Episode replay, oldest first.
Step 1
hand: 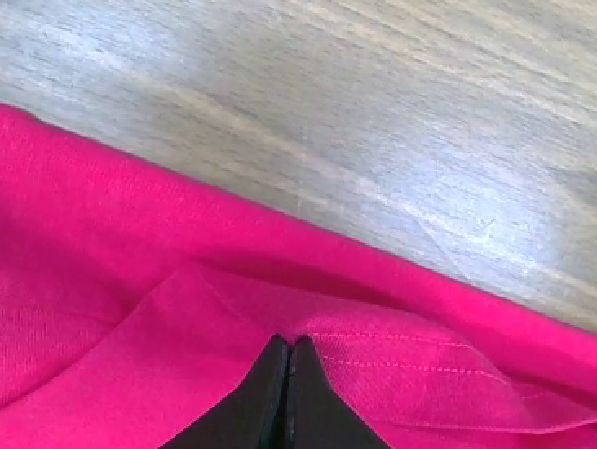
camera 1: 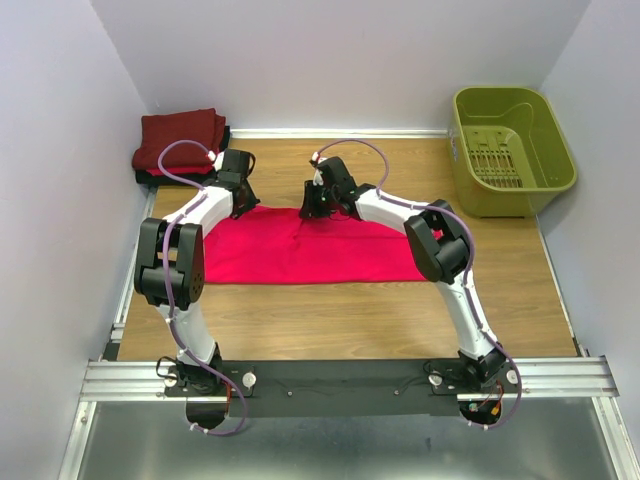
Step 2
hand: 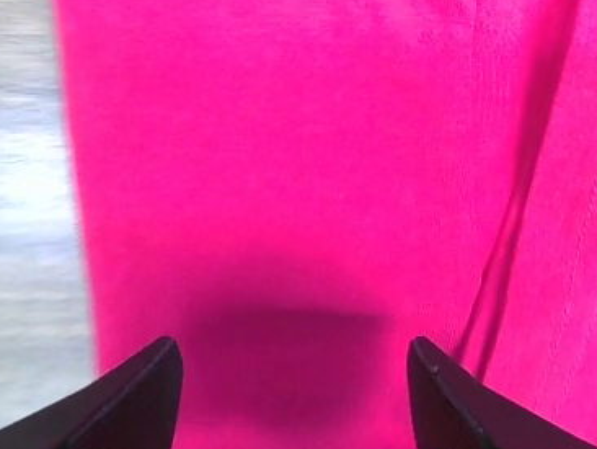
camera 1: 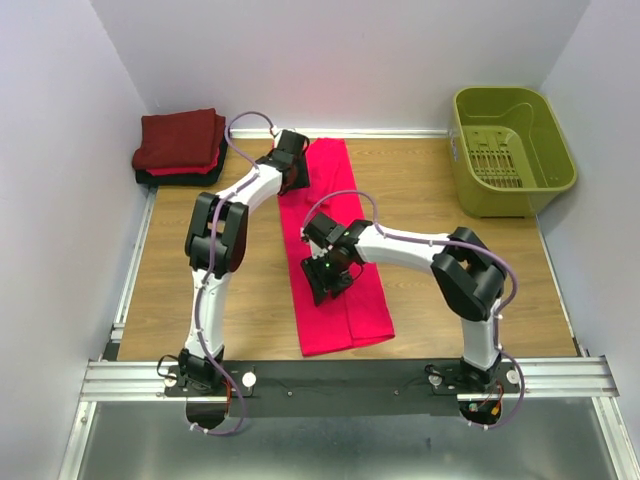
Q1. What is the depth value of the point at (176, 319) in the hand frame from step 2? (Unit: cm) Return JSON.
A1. {"value_cm": 16.7}

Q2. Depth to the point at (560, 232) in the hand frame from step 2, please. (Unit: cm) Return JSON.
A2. {"value_cm": 17.0}

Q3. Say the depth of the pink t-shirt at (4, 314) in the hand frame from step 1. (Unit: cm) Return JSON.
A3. {"value_cm": 16.9}

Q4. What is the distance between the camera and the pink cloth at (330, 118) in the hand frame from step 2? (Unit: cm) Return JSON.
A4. {"value_cm": 16.5}

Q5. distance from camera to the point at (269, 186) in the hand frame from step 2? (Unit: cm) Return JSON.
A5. {"value_cm": 16.5}

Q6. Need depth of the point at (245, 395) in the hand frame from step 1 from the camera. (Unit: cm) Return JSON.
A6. {"value_cm": 10.2}

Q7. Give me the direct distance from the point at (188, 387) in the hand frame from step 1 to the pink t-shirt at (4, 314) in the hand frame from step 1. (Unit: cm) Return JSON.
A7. {"value_cm": 5.3}

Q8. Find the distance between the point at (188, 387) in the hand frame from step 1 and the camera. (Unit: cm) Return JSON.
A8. {"value_cm": 18.3}

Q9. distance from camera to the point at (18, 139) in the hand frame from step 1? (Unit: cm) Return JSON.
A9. {"value_cm": 17.1}

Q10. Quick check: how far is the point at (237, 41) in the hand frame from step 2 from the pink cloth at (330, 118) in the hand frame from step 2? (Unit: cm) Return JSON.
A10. {"value_cm": 3.0}

